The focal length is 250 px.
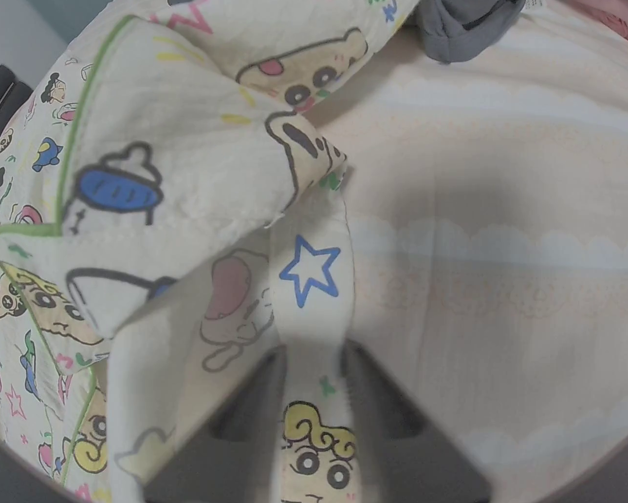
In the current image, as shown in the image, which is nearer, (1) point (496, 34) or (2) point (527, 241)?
(2) point (527, 241)

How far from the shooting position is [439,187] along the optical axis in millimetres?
95

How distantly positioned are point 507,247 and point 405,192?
4.7 centimetres

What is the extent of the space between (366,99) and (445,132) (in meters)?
0.04

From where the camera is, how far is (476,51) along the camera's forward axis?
0.11 meters

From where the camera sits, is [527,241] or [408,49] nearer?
[527,241]

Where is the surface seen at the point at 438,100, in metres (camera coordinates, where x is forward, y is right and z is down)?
(0.102, 0.062, -0.071)

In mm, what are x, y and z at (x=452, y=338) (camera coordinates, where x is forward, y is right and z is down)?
(89, 53, 34)

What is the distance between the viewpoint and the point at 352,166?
10.7 centimetres

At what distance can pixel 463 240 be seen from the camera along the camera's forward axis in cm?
8.9

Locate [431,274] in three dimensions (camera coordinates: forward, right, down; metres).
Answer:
(0.093, 0.045, 0.010)

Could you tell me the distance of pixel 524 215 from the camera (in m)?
0.08

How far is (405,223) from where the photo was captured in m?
0.10

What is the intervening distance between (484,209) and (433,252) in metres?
0.03

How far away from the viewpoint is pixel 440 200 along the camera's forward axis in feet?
0.31

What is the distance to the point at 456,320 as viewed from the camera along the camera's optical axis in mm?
89

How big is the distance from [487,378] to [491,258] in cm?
4.7

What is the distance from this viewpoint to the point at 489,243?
0.282 ft

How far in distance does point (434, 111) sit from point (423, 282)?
3.13 inches

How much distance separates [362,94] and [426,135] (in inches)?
1.59
